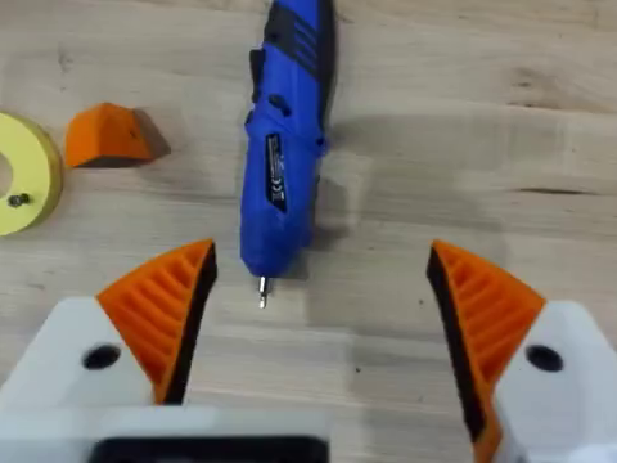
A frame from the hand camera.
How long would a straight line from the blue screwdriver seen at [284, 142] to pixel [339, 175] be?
6 cm

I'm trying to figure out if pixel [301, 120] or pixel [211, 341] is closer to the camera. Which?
Pixel [301, 120]

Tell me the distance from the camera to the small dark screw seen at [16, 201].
33 cm

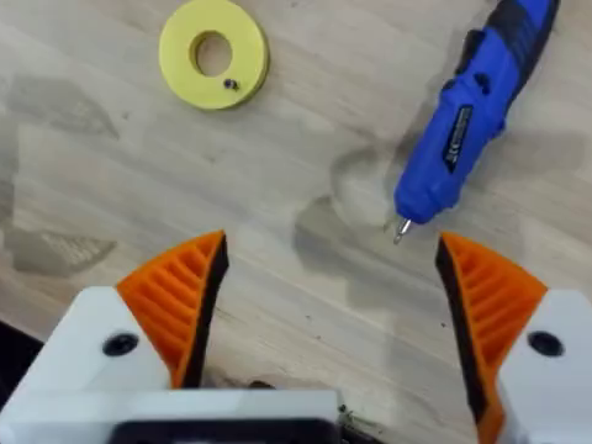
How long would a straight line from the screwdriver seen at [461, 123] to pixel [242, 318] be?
26 cm

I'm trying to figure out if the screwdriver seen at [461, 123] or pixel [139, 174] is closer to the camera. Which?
The screwdriver seen at [461, 123]

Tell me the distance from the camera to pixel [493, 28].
32 cm

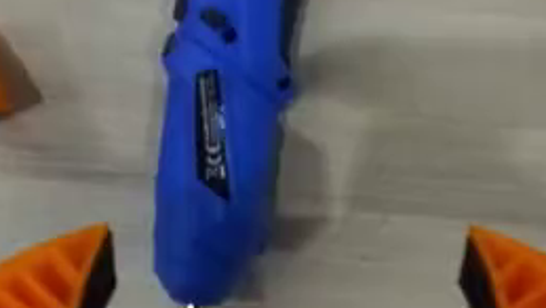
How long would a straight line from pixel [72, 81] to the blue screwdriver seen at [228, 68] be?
8 cm

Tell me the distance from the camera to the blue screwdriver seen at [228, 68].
31 cm

